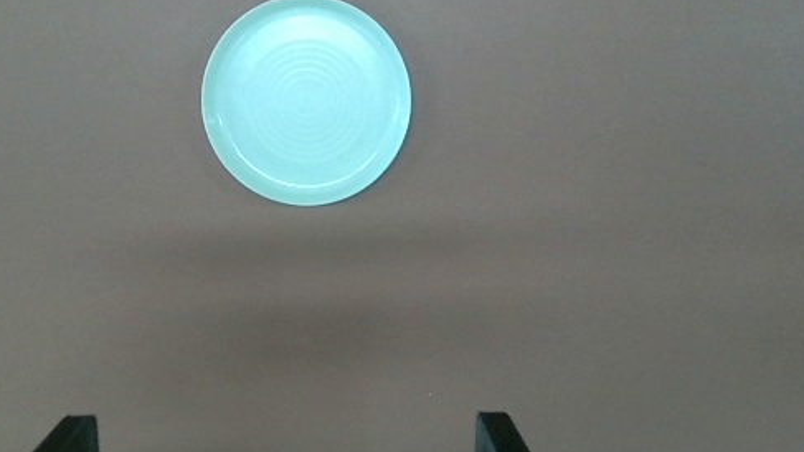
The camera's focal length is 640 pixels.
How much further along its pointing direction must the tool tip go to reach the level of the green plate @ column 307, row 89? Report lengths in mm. 421
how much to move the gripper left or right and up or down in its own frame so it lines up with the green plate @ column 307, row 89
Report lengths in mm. 9 to the left / 113 up
